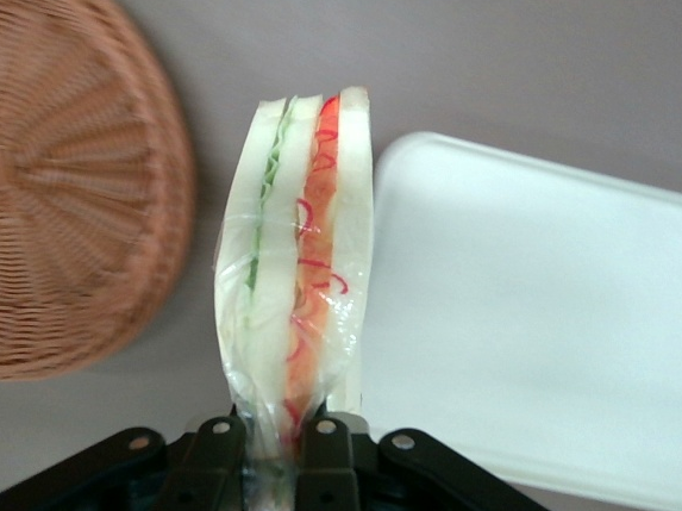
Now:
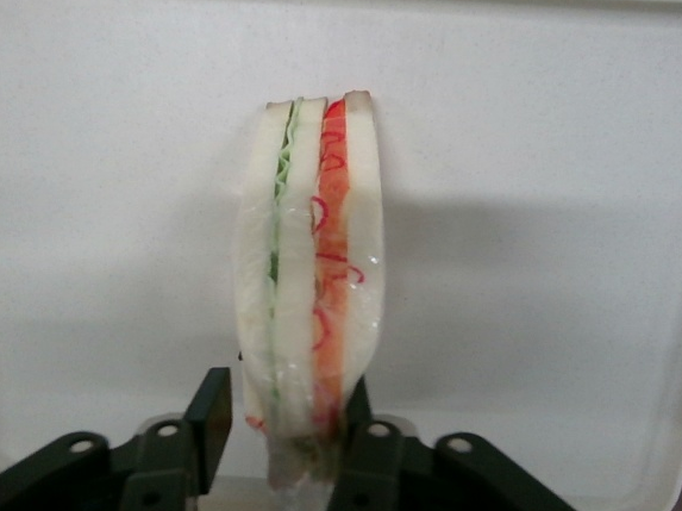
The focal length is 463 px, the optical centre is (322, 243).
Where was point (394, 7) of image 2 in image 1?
[665, 204]
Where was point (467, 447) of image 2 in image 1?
on the gripper
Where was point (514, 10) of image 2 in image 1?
out of view
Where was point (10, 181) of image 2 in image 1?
[408, 256]
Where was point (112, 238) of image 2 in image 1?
[456, 299]
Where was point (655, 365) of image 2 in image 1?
out of view
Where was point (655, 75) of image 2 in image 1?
out of view
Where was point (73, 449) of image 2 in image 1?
on the gripper
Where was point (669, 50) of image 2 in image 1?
out of view
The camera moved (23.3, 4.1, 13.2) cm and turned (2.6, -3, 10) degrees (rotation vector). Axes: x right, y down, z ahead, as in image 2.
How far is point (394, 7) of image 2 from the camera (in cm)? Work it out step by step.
In image 1: (665, 204)
Lens distortion: small
Corrected for the turn = (665, 204) rotated by (-2.6, 3, -10) degrees = (691, 161)
Shift in x = 691 - 394 = 297 px
Pixels from centre = 691 - 322 = 369 px
Depth = (focal length * move right - pixels from centre * move ahead) / shift = (463 * 23.3 - 369 * 13.2) / 297 = (10787.9 - 4870.8) / 297 = 5917.1 / 297 = 19.9 cm
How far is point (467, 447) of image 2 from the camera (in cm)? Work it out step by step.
In image 1: it moves with the camera, so can't triangulate
Depth ≈ 10.6 cm
